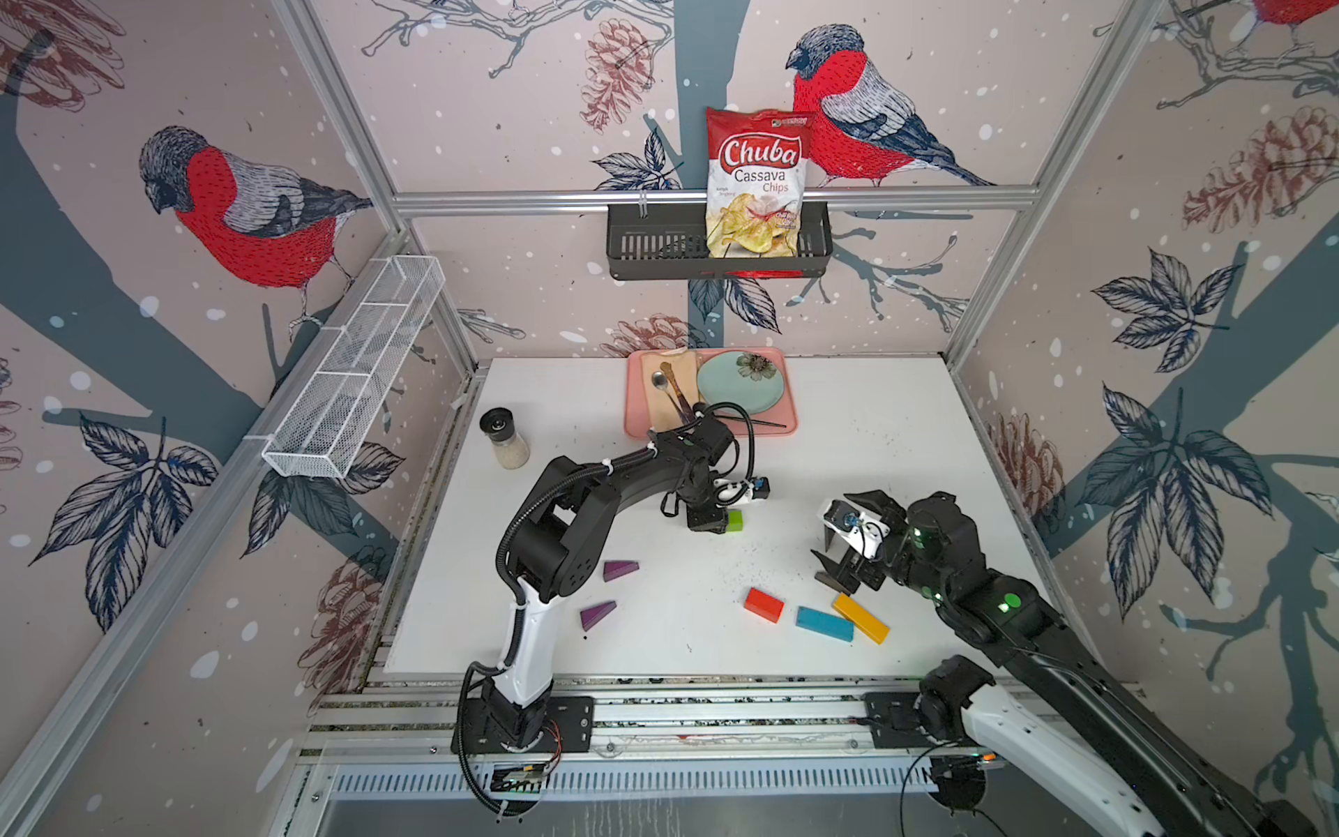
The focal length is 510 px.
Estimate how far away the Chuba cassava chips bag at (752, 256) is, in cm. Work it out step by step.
Edges: (708, 256), (797, 256)
Actual size: about 15.7 cm
Size in the image = 797 - 708 = 89 px
Distance = focal length * actual size / size in the image = 510 * 15.7 / 89 = 90.0 cm
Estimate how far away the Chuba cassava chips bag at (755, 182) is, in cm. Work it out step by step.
Edges: (705, 182), (805, 182)
Actual size: about 16.9 cm
Size in the image = 805 - 705 = 100 px
Distance = focal length * actual size / size in the image = 510 * 16.9 / 100 = 86.2 cm
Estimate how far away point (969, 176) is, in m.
0.940
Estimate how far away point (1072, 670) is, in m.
0.483
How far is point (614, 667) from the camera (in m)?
0.820
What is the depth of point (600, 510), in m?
0.532
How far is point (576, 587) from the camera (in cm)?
56.0
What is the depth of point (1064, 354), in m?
0.918
